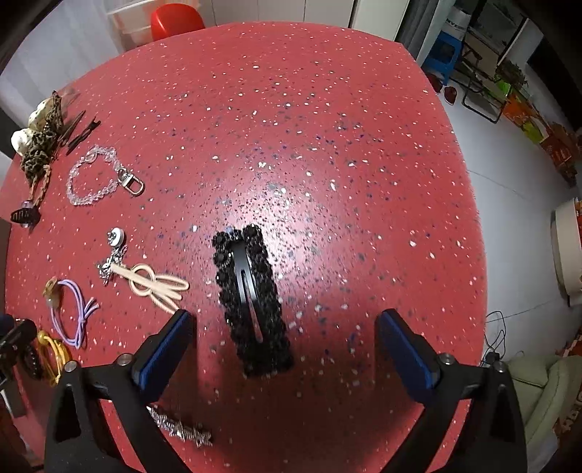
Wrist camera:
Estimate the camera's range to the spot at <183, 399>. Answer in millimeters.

approx. 99 mm

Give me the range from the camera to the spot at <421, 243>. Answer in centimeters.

approx. 12.4 cm

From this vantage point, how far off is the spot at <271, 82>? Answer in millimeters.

approx. 152 mm

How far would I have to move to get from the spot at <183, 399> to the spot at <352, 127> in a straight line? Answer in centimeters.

approx. 21.4 cm

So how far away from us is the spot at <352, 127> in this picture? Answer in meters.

approx. 0.142 m

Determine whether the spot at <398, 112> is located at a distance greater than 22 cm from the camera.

no

